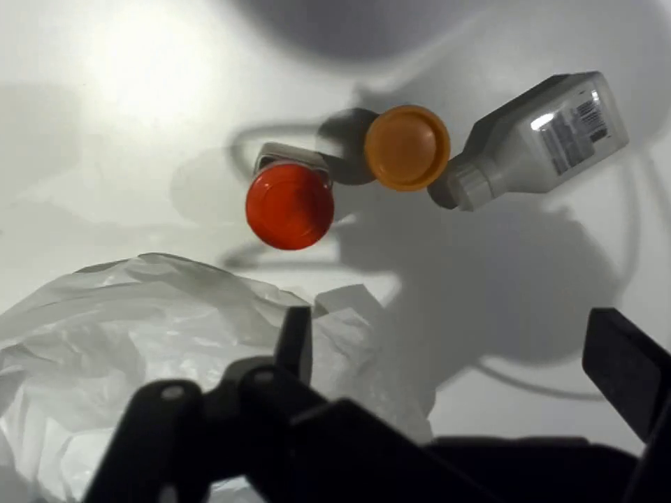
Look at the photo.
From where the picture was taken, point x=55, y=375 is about 306 millimetres away.
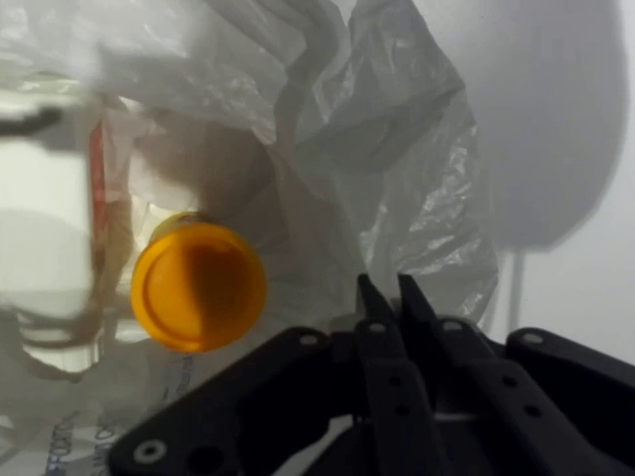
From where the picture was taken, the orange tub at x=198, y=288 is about 181 millimetres away.
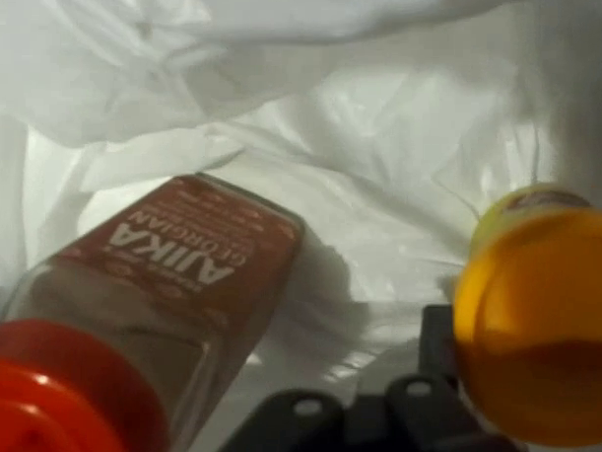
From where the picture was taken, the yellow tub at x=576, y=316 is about 146 millimetres away.
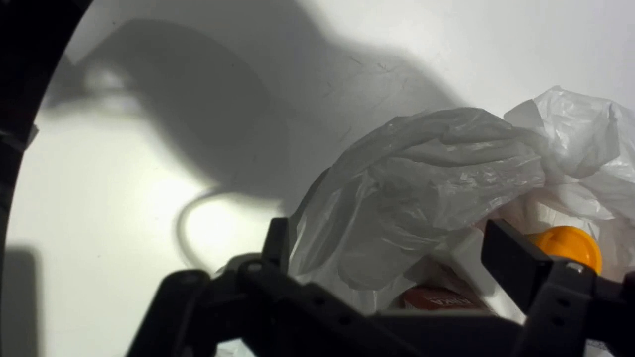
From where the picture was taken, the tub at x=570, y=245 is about 279 millimetres away.
